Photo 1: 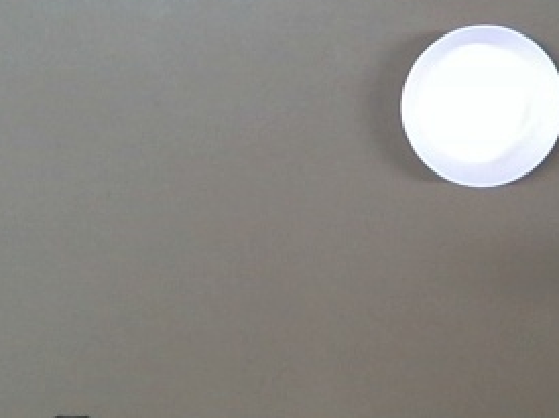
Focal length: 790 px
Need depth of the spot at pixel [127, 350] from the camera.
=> 70.8 centimeters
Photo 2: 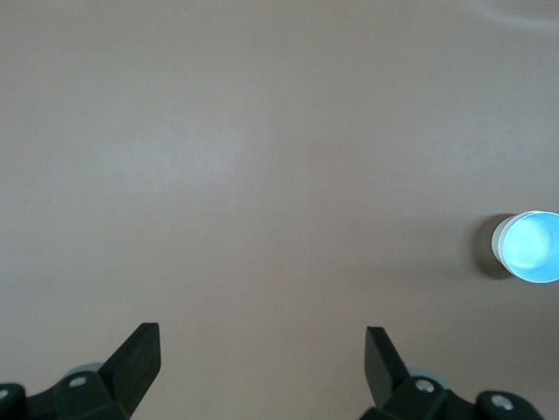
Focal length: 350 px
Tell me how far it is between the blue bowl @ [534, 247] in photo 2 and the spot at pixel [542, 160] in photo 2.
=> 15.4 centimeters
